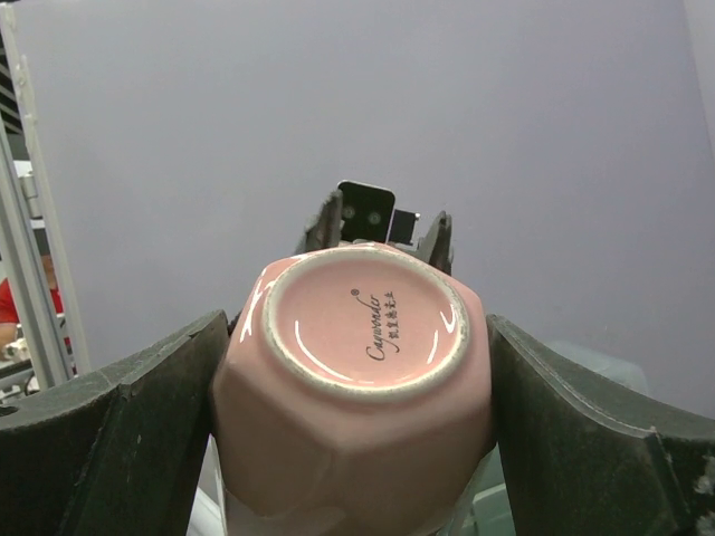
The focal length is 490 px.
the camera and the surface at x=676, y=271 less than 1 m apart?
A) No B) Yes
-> B) Yes
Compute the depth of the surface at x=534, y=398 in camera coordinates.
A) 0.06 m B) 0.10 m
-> B) 0.10 m
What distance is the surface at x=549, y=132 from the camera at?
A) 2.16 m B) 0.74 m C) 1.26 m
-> B) 0.74 m
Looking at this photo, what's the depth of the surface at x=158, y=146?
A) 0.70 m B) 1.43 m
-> A) 0.70 m
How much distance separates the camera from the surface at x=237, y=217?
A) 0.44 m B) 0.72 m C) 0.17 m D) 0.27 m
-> B) 0.72 m
